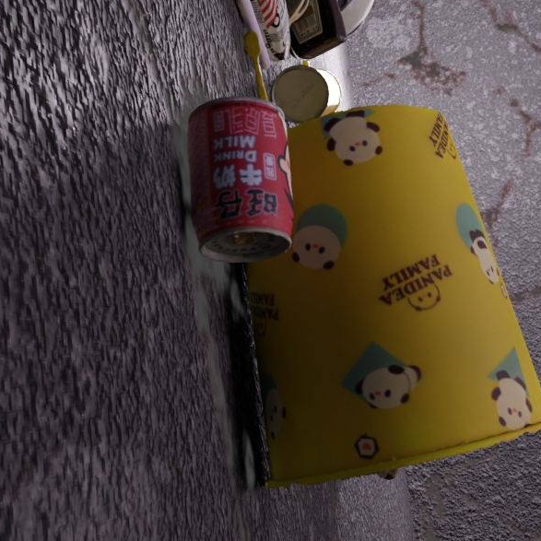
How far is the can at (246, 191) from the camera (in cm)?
55.5
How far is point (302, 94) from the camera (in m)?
1.050
